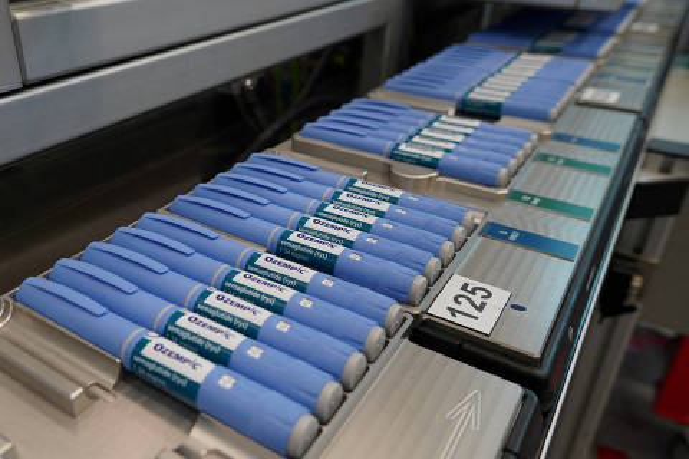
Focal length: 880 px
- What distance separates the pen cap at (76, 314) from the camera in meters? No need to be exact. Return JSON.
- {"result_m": 0.42}
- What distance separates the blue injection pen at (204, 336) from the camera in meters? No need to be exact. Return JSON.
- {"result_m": 0.40}
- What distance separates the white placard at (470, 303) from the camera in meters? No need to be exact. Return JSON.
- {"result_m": 0.46}
